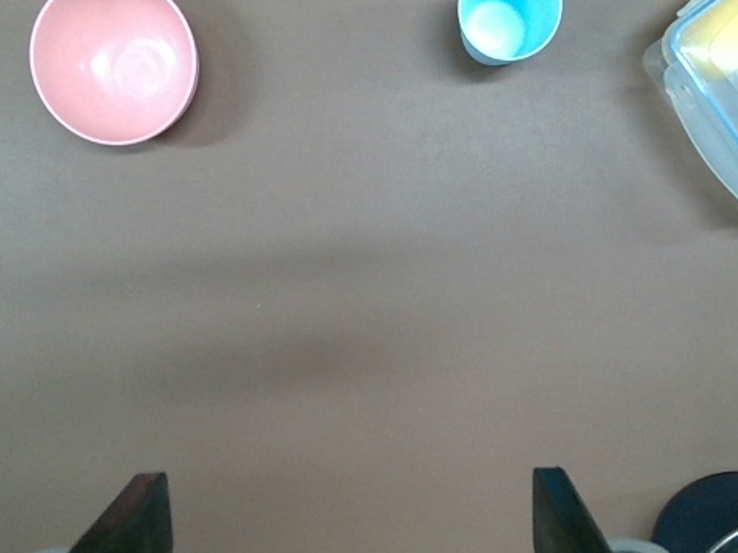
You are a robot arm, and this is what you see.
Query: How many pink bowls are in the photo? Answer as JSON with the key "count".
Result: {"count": 1}
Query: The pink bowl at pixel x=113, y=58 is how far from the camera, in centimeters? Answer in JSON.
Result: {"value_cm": 53}
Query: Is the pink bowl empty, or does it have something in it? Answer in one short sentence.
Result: The pink bowl is empty.
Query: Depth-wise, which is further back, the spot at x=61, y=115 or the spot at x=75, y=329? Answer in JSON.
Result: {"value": "spot at x=75, y=329"}
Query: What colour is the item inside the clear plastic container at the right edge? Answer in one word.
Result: Yellow
